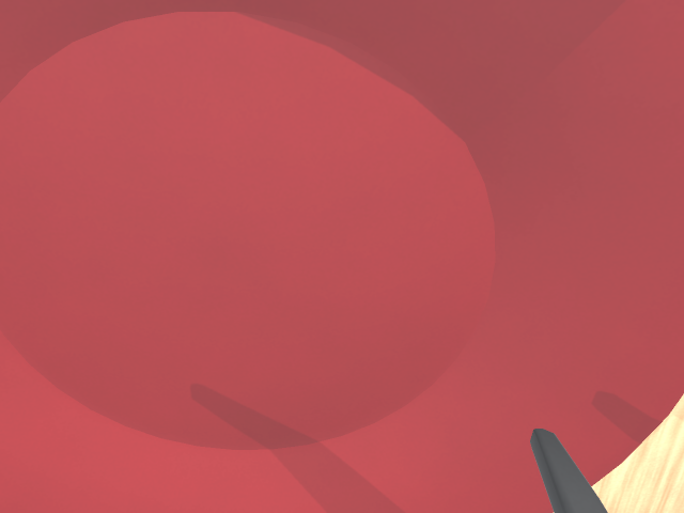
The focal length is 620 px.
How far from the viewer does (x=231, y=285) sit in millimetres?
133

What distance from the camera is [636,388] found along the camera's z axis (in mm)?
135

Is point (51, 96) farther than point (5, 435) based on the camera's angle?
No

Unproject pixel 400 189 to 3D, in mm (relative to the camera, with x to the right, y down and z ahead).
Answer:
(11, -13, 121)

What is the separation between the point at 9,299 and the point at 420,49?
0.329 ft

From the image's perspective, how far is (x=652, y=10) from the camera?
0.09 m

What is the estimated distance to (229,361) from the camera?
14.5 cm

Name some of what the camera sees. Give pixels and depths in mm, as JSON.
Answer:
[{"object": "plate", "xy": [300, 245], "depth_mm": 128}]

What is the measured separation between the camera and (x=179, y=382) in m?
0.15

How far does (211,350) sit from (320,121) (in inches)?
2.42

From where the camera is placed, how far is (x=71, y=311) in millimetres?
135

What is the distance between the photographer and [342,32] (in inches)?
4.08

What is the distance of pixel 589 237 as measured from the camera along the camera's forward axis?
0.12 metres

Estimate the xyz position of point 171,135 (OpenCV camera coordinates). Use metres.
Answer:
(-0.031, -0.022, 0.113)

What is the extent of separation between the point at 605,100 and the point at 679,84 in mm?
11

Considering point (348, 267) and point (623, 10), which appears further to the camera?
point (348, 267)

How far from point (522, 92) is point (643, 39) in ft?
0.06
